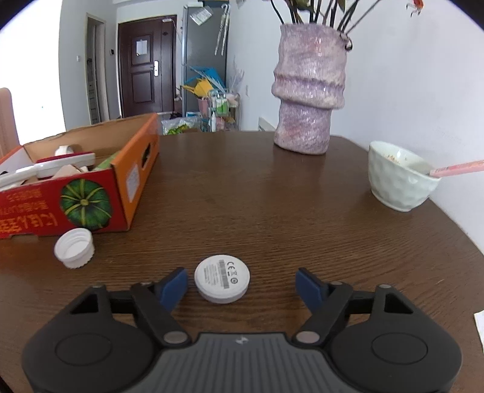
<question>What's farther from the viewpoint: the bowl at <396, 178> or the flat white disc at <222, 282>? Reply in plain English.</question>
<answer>Measured from the camera, the farther of the bowl at <396, 178> and the flat white disc at <222, 282> is the bowl.</answer>
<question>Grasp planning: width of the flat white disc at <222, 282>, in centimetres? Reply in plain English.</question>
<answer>The real-world width of the flat white disc at <222, 282> is close to 4.0 cm.</answer>
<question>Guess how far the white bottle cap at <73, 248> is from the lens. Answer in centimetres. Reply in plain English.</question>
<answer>The z-distance from the camera to the white bottle cap at <73, 248> is 15.7 cm.</answer>
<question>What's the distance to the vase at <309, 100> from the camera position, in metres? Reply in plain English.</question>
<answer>Looking through the camera, the vase at <309, 100> is about 0.316 m away.</answer>
